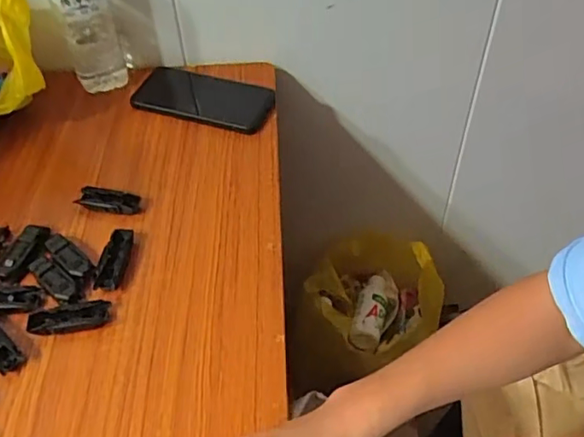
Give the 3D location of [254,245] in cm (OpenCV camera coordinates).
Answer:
(-3.5, 2.6, 51.9)

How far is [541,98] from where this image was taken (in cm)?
79.0

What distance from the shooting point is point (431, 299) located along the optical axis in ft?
2.861

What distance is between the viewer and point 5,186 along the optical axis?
23.89 inches

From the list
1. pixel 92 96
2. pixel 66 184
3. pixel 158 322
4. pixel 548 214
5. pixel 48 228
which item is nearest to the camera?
pixel 158 322

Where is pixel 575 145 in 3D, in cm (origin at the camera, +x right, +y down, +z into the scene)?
(43.8, -11.3, 84.7)

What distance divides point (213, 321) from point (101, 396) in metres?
0.105

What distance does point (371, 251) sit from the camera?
3.278 ft

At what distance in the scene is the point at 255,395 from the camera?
424mm

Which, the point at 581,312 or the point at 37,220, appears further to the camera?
the point at 37,220

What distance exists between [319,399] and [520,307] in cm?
20.8

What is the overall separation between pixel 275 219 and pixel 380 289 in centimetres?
49.7

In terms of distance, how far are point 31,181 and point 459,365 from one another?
19.25 inches

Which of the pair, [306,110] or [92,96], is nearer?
[92,96]

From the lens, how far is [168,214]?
55.1 centimetres

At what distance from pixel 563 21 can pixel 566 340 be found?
490 millimetres

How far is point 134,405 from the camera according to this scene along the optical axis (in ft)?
1.388

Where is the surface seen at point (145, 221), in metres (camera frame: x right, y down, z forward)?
(-0.147, 0.003, 0.551)

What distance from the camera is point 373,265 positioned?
1020mm

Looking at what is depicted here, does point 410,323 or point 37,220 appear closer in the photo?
point 37,220

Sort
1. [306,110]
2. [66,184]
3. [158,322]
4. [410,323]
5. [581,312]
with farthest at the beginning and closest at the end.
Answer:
[410,323] > [306,110] > [66,184] > [158,322] > [581,312]

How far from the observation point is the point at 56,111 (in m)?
0.657

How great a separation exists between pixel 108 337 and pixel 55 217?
17.5 centimetres
